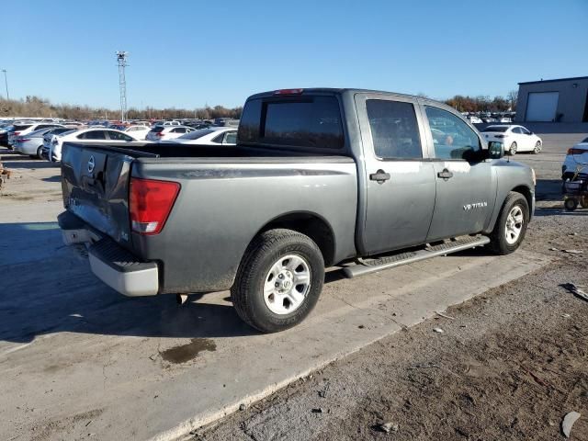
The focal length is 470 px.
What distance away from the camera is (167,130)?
23672 mm

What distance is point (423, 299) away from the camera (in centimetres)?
471

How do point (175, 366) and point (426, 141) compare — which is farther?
point (426, 141)

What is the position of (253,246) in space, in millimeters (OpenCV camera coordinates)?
(-321, 205, 3652)

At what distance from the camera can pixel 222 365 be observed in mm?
3424

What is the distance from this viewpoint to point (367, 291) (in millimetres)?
4945

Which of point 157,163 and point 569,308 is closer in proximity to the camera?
point 157,163

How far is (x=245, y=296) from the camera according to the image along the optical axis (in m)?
3.60

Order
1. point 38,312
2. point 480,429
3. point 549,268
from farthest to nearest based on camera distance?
point 549,268, point 38,312, point 480,429

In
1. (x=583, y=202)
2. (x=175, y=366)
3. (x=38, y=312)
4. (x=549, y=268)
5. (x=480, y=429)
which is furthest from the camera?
(x=583, y=202)

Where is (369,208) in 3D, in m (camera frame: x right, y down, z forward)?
(0.69, -0.11, 4.23)

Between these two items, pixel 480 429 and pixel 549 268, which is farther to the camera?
pixel 549 268

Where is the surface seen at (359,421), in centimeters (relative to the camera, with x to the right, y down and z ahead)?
(40, 121, 281)

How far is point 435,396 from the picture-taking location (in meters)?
3.07

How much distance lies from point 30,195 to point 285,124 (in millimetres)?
8805

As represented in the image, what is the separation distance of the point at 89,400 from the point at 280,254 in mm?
1650

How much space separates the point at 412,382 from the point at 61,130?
24.3 m

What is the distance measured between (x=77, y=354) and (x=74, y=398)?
2.00 ft

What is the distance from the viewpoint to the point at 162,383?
10.4 feet

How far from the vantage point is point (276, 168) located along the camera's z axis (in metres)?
3.62

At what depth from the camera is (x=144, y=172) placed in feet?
10.0

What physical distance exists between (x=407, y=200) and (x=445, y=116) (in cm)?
133

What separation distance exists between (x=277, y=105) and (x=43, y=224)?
4900mm
